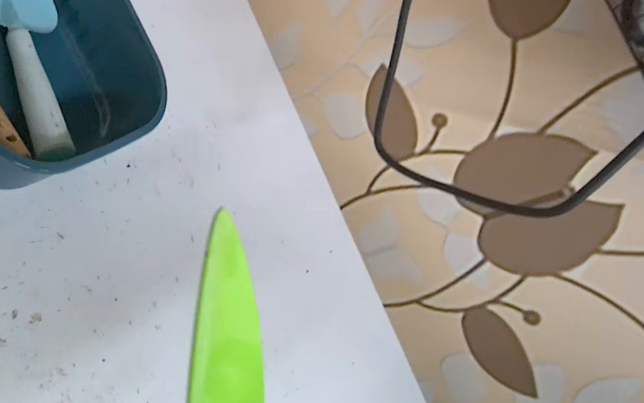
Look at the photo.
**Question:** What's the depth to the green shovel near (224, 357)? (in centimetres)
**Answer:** approx. 13.8 cm

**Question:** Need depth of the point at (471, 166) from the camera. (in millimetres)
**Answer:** approx. 651 mm

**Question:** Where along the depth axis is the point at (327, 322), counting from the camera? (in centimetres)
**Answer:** approx. 55.3 cm

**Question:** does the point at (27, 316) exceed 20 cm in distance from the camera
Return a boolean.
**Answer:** true

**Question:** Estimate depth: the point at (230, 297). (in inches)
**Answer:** approx. 5.4 in

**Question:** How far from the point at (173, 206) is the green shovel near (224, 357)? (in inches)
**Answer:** approx. 11.8 in

